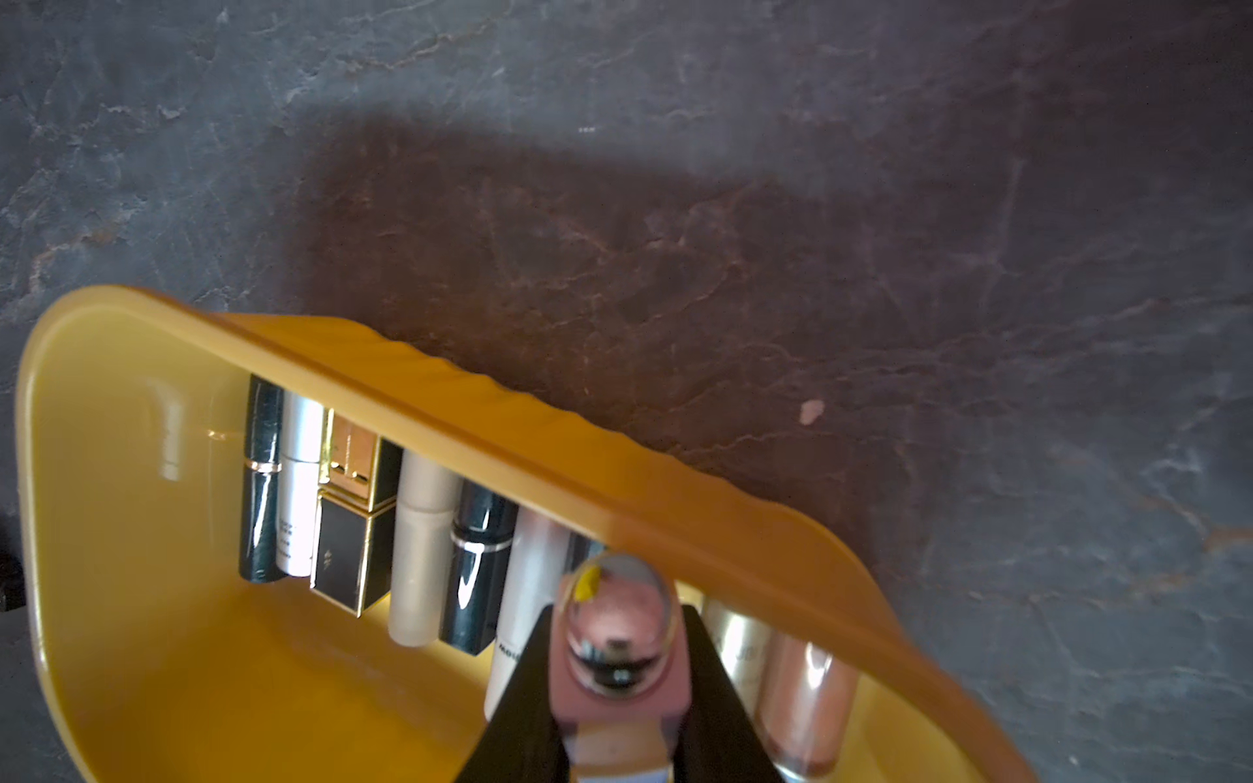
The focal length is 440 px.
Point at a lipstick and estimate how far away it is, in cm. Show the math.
Position in the image: (485, 520)
Edge pixels: (451, 564), (505, 574)
Apparent span = √((505 - 451)² + (574 - 564)²) = 55 px
Real span ≈ 1.7 cm
Distance from the camera = focal length × real span / apparent span = 440 × 1.7 / 55 = 13.6 cm
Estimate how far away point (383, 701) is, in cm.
18.1
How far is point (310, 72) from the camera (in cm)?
15.0
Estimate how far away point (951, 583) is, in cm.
12.0
